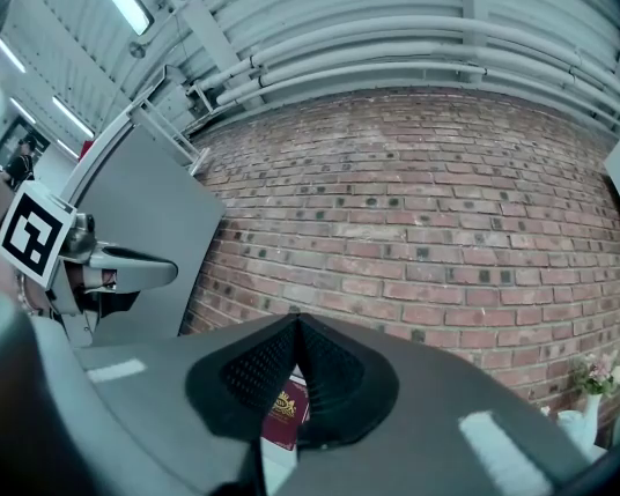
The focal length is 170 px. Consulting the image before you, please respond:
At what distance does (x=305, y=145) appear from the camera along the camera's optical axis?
82.0cm

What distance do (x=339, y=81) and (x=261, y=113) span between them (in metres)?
0.69

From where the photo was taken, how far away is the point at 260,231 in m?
0.70

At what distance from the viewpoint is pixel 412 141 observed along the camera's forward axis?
2.031 feet

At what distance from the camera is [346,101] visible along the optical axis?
0.88 meters

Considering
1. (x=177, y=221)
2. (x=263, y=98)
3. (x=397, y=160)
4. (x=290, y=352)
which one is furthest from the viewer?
(x=263, y=98)

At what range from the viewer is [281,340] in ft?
0.30

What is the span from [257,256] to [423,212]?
0.61 m

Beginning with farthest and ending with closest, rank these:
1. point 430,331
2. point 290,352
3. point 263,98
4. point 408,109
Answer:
1. point 263,98
2. point 408,109
3. point 430,331
4. point 290,352

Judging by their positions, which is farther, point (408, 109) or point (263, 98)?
point (263, 98)

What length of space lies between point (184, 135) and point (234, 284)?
199.6 cm

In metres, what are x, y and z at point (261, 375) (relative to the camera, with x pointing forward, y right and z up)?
(0.077, -0.023, -0.064)

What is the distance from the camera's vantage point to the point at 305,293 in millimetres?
548

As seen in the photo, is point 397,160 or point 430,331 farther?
point 397,160

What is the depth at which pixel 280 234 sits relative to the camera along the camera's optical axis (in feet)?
2.17

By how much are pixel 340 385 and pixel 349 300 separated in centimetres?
44.8

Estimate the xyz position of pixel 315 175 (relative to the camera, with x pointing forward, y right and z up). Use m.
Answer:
(0.715, 0.025, 0.314)

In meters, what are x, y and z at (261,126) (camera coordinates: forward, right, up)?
(1.078, -0.348, 0.894)

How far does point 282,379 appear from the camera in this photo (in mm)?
97

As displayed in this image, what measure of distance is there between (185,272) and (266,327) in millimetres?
665

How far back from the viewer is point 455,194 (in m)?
0.49

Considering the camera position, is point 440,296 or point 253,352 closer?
point 253,352

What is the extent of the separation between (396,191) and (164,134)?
136.6cm
